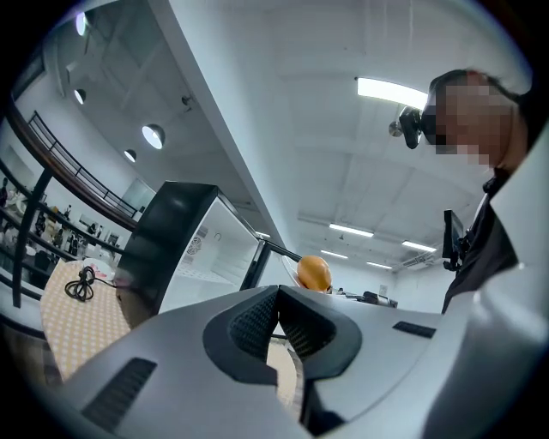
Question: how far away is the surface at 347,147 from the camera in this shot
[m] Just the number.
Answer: 2.30

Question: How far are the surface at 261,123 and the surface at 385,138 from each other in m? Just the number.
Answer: 2.31

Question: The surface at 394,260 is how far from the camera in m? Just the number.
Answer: 4.75

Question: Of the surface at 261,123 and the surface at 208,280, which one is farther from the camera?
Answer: surface at 261,123

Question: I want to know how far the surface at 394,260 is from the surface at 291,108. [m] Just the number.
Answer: 7.22

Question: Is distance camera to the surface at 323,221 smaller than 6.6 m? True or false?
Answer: true

